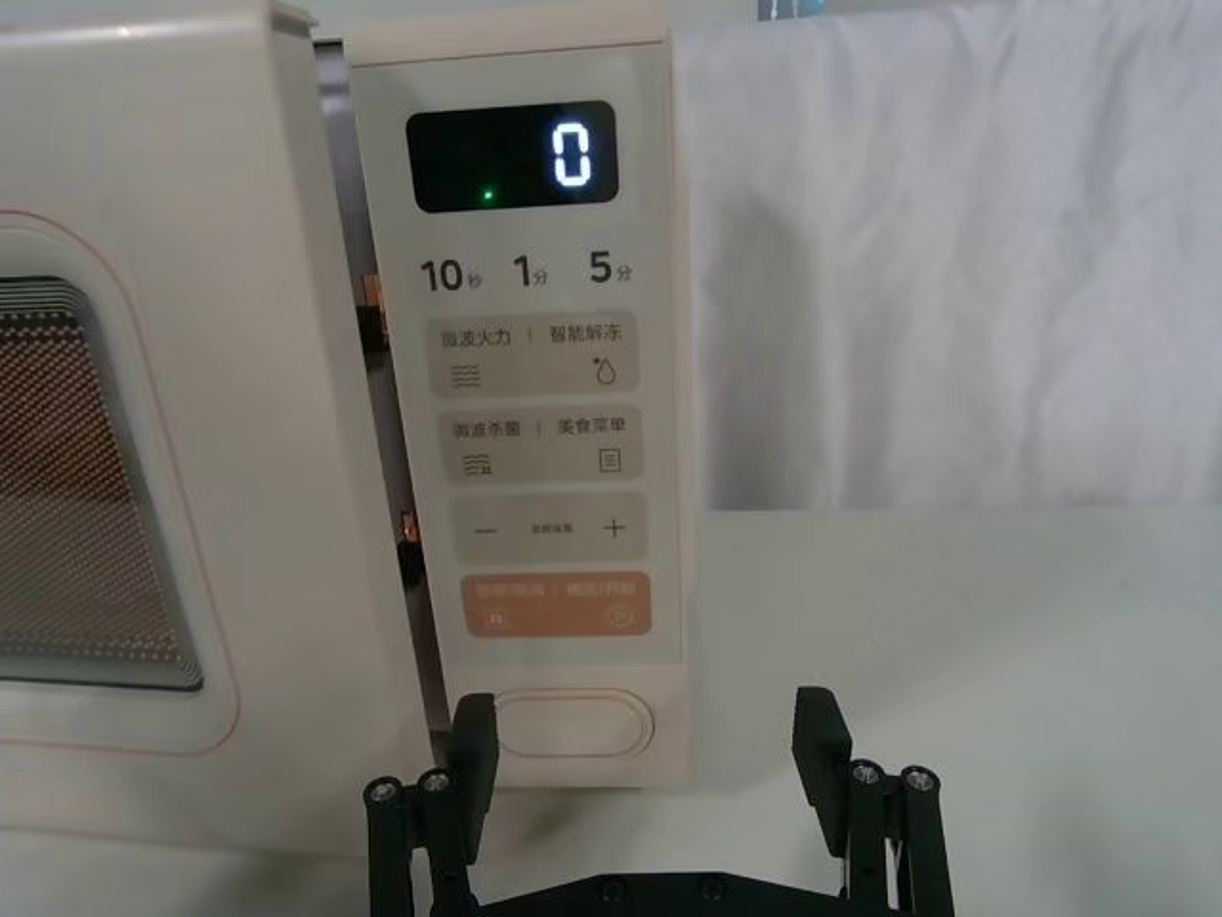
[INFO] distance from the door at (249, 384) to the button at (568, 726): 153mm
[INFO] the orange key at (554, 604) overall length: 59mm
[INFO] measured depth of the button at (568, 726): 252mm
